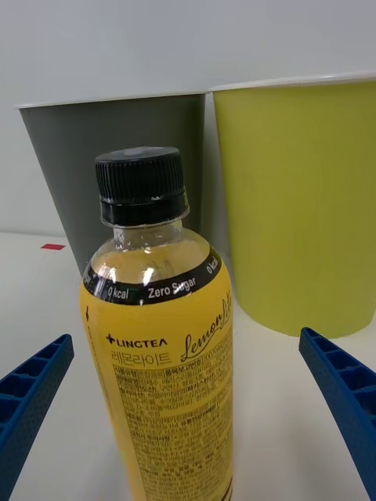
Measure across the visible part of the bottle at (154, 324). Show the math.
Real size ≈ 5.7 cm
Endpoints: (85, 325), (232, 323)
Size in the image = √((232 − 85)² + (325 − 323)²) = 147 px
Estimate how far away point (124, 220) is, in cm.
10.0
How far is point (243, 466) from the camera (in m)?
0.202
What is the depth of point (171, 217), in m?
0.103
